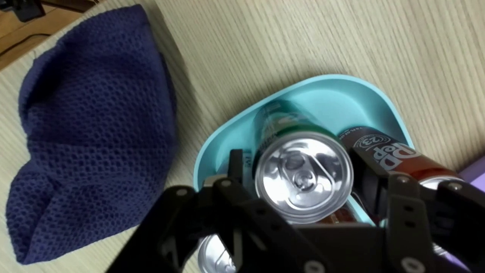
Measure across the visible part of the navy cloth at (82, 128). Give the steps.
True size: about 15.2 cm
Endpoints: (60, 38), (109, 236)
Size in pixels = sqrt((109 - 60)^2 + (236 - 38)^2) = 204 px
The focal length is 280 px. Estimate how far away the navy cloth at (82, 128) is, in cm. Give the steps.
Distance = focal length * true size / size in pixels = 280 * 15.2 / 204 = 20.9 cm
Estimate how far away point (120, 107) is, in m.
0.199
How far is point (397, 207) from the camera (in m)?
0.098
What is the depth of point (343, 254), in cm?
8.6
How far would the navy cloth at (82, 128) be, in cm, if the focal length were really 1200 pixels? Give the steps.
Distance = focal length * true size / size in pixels = 1200 * 15.2 / 204 = 89.4 cm
